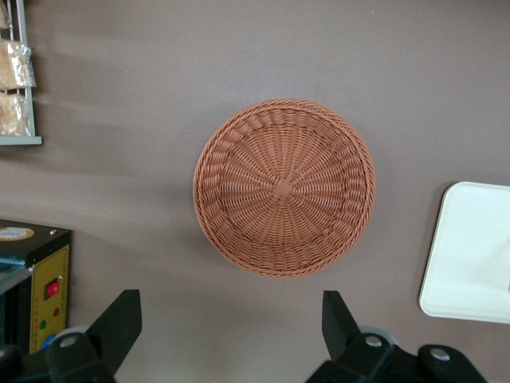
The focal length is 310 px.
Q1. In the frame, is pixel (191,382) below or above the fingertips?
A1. below

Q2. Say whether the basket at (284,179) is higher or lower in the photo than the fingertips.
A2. higher

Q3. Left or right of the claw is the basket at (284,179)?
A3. right

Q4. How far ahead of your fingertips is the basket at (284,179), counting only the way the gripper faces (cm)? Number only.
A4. 38.0

